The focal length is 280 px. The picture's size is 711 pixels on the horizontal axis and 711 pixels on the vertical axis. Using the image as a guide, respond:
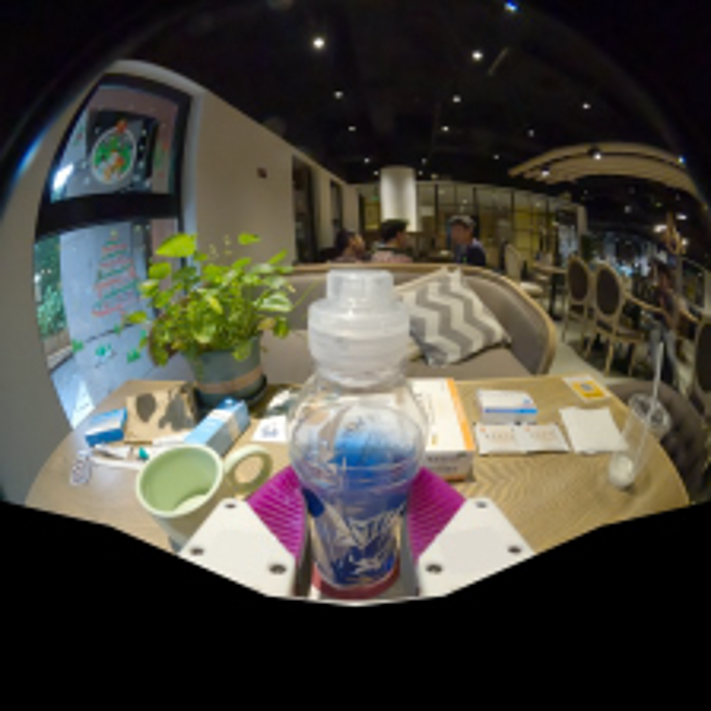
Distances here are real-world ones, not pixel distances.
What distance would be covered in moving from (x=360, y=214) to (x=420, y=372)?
5.496m

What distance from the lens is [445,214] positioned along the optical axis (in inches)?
200.63

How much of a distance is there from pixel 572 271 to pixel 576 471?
9.906 ft

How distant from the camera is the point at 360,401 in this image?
3.72 inches

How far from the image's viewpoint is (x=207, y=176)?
58.63 inches

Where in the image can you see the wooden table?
(541, 493)

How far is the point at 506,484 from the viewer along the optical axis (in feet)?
0.887

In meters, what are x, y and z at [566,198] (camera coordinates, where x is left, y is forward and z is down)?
(-4.605, 3.921, -3.423)

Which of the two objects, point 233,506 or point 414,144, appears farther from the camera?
point 414,144

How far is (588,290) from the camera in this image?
6.530ft

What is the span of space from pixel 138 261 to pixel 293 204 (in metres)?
2.594

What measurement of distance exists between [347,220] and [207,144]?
14.486ft

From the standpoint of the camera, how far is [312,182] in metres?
3.795

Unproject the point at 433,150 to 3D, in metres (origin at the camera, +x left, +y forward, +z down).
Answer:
(-1.431, 4.016, -3.826)

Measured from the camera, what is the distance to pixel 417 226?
4832 millimetres

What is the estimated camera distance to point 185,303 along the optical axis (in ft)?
1.164

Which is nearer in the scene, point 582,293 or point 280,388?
point 280,388

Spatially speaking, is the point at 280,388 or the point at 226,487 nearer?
the point at 226,487
